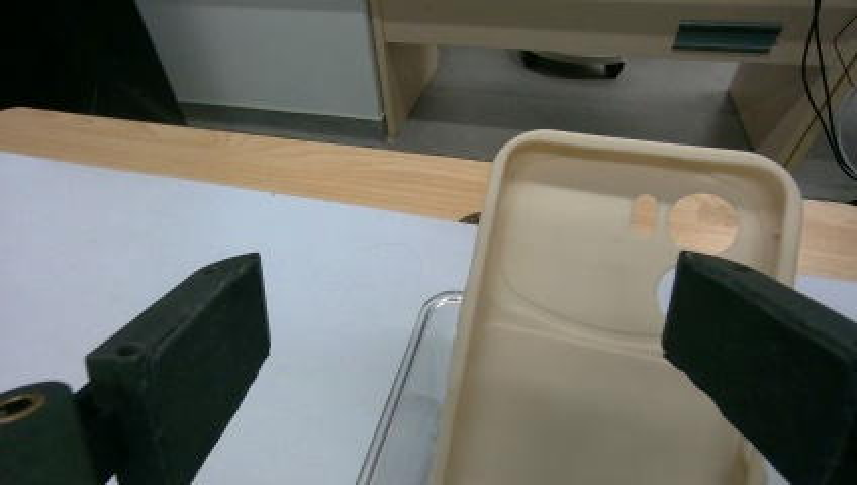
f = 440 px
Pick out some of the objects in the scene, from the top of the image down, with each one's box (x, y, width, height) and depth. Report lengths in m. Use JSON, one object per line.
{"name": "wooden desk", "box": [370, 0, 487, 168], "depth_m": 1.336}
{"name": "office chair base", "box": [519, 51, 106, 28], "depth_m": 1.712}
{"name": "wooden desk", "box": [0, 109, 857, 172], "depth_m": 0.330}
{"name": "beige phone case", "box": [428, 131, 374, 354], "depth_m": 0.125}

